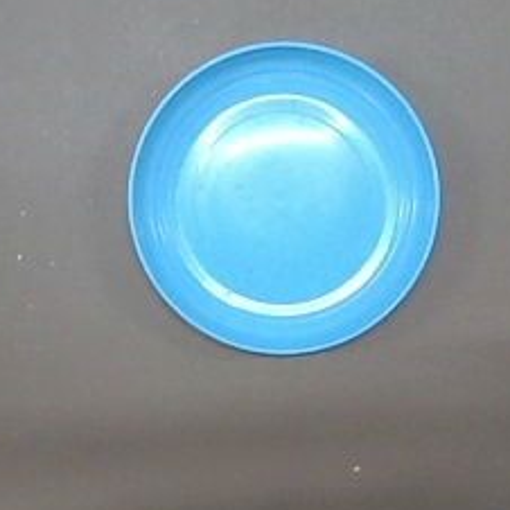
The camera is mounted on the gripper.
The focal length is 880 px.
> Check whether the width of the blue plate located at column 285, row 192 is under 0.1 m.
No.
